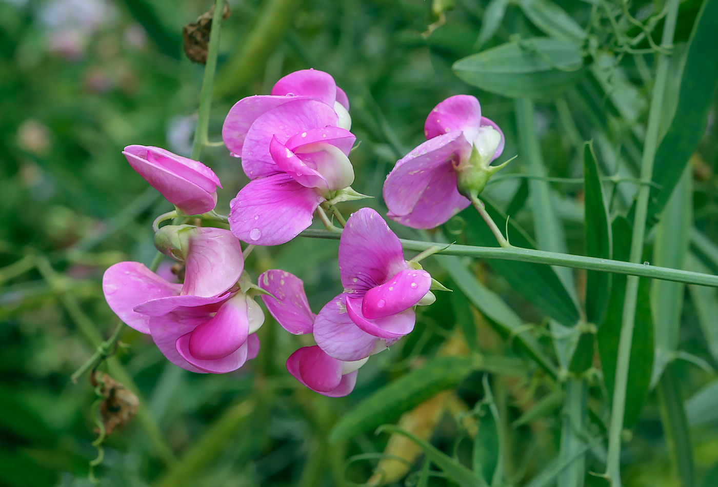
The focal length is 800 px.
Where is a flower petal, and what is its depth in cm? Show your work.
Location: (283, 131)
Opposite edges: (242, 163), (321, 102)
Span in pixels = √((321 - 242)² + (163 - 102)²) = 100 px
Real span ≈ 1.8 cm
Distance from the camera = focal length · real span / span in pixels = 800 · 1.8 / 100 = 14.4 cm
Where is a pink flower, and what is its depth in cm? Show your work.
Location: (288, 156)
Opposite edges: (260, 244), (317, 71)
Span in pixels = √((317 - 260)² + (244 - 71)²) = 182 px
Real span ≈ 3.2 cm
Distance from the camera = focal length · real span / span in pixels = 800 · 3.2 / 182 = 14.1 cm
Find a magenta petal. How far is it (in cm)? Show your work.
Location: (272, 210)
Opposite edges: (229, 224), (320, 196)
Span in pixels = √((320 - 229)² + (224 - 196)²) = 95 px
Real span ≈ 1.6 cm
Distance from the camera = focal length · real span / span in pixels = 800 · 1.6 / 95 = 13.5 cm
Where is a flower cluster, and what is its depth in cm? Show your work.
Location: (278, 213)
Opposite edges: (125, 322), (496, 127)
Span in pixels = √((496 - 125)² + (322 - 127)²) = 419 px
Real span ≈ 7.3 cm
Distance from the camera = focal length · real span / span in pixels = 800 · 7.3 / 419 = 13.9 cm
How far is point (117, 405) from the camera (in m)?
0.180
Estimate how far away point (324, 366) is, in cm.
14.4
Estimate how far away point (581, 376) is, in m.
0.186
